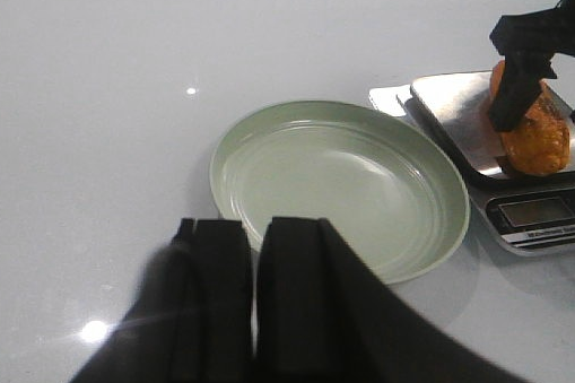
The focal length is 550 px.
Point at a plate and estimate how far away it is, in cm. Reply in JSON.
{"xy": [342, 163], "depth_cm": 46.8}
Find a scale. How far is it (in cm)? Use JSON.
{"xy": [564, 210], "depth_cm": 42.4}
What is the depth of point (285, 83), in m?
0.566
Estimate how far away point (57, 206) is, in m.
0.415
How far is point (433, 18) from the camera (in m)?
0.704
